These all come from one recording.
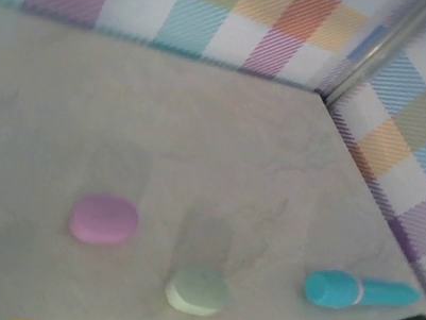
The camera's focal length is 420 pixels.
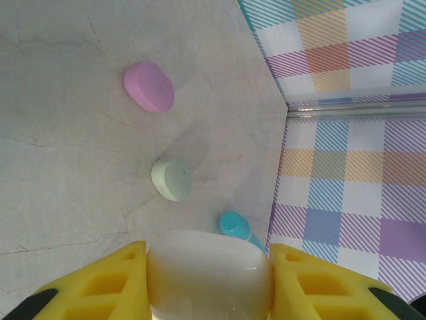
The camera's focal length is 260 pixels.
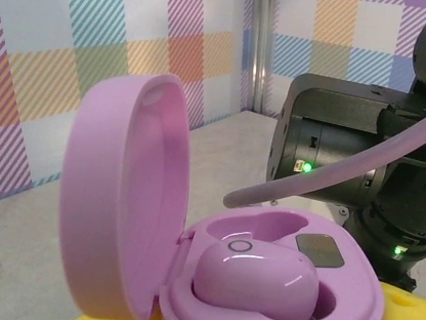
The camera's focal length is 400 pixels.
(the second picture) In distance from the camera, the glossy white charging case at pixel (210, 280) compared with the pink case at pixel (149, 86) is closer.
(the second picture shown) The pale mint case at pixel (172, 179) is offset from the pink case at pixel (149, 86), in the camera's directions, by 1.8 cm to the right, 9.6 cm down and 3.7 cm forward.
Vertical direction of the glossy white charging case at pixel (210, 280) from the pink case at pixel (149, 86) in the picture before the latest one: down
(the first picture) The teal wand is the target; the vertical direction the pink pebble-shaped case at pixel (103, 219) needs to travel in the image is down.
